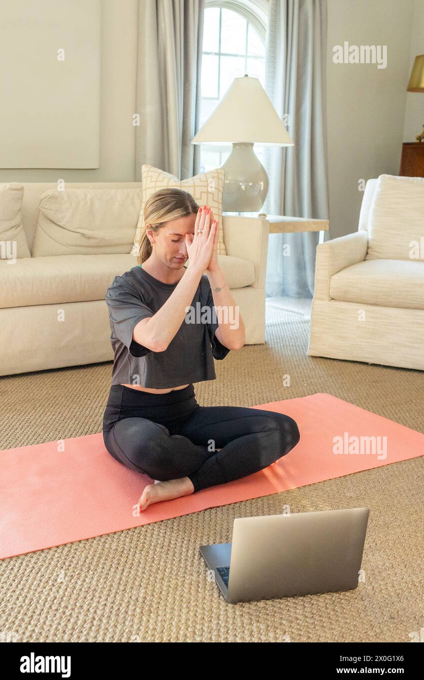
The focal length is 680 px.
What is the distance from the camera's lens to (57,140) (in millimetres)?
3630

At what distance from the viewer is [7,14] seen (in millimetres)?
3348

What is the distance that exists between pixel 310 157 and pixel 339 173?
470 millimetres

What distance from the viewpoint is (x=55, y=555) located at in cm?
153

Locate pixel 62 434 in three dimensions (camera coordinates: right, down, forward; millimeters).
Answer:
(-487, 307, 2202)

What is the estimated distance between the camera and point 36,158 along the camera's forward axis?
359 cm

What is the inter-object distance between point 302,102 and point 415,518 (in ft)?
10.9

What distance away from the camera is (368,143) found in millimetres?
4909

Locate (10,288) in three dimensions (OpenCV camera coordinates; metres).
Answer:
(-0.79, -0.20, 2.65)

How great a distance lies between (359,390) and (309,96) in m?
2.40

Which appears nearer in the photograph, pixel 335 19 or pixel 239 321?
pixel 239 321

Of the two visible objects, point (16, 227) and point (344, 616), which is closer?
point (344, 616)

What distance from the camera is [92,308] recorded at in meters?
2.87

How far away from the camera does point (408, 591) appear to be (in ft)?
4.78

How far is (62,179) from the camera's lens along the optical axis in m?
3.73

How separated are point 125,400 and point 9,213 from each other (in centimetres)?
148

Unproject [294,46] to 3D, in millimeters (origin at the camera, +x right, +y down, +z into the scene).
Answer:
(526, -1862, 4283)

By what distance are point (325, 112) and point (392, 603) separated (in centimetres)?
372

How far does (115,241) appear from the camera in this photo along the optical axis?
332 centimetres

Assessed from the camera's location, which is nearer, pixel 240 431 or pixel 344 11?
pixel 240 431

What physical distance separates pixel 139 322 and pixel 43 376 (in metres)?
1.25
